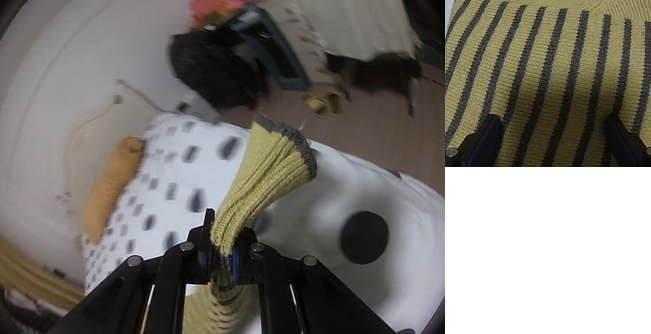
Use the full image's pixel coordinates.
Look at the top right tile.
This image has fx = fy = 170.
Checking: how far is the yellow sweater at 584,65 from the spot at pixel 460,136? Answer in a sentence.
Measured point to point, the yellow sweater at 584,65 and the spot at pixel 460,136 are 9.6cm apart.

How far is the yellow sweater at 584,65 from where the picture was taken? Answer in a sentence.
The camera is separated from the yellow sweater at 584,65 by 11.2cm.

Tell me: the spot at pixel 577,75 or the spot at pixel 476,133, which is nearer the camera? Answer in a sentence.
From the camera's viewpoint, the closer of the spot at pixel 577,75 and the spot at pixel 476,133 is the spot at pixel 476,133.

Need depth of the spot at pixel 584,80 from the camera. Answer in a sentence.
The z-distance from the camera to the spot at pixel 584,80 is 10.9cm.

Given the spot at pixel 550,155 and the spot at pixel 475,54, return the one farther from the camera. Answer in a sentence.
When the spot at pixel 550,155 and the spot at pixel 475,54 are compared by camera distance, the farther is the spot at pixel 475,54.

